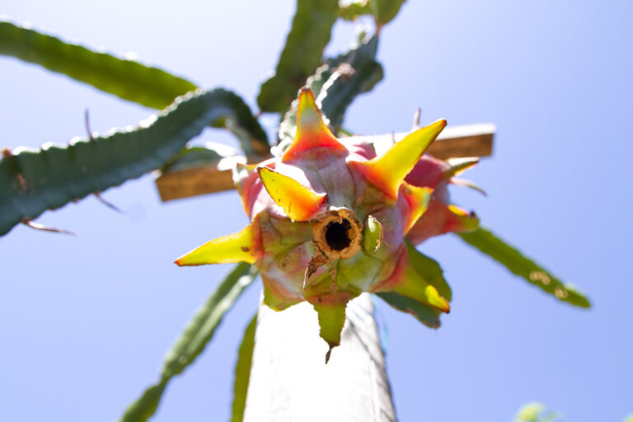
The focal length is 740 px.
Give the 3D distance separating the green cactus arm seen at (524, 267) and the yellow tipped scale seen at (399, 159). Measure in cm. A rough figure will do. Answer: 42 centimeters
Which is more close to camera, the yellow tipped scale seen at (399, 159) or the green cactus arm seen at (524, 267)? Answer: the yellow tipped scale
what depth is the wooden cross bar seen at (225, 182) at
Measure in cm. A rough figure will do. Answer: 78 centimeters
Guess how far the spot at pixel (59, 183) is from the lens. Measure in cm. A rough figure will do. Answer: 49 centimeters
Work out which of the spot at pixel (101, 75) and the spot at pixel (30, 185) is closer to the camera. Answer: the spot at pixel (30, 185)
Give me the direct distance from the spot at pixel (59, 183) to the wooden cross bar seen at (225, 182). Measure in cm. A rough figure will do. Answer: 29 centimeters
What is the distance between the camera and the spot at pixel (402, 160)? Measure in cm. A rough figure will do. Answer: 36 centimeters
